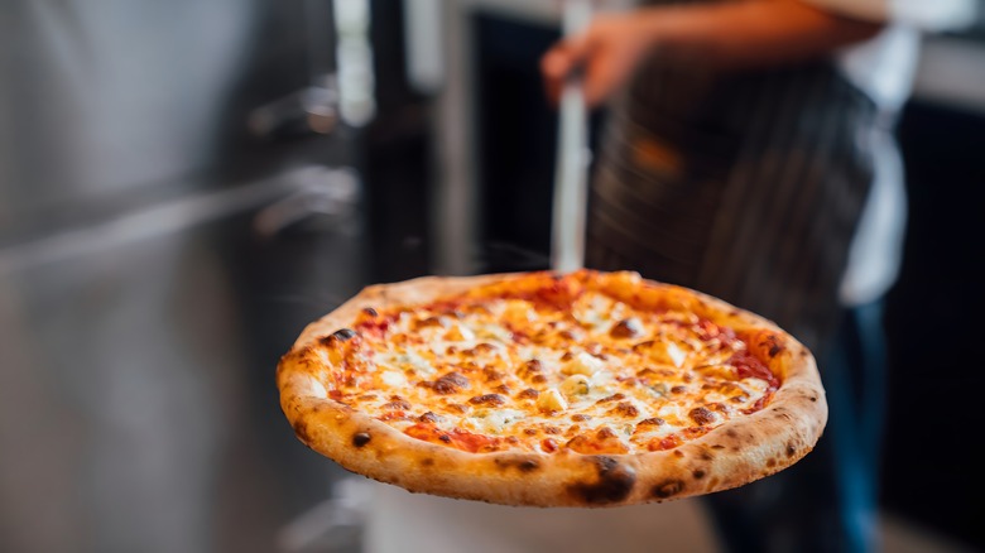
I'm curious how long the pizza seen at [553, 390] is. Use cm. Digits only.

29.5

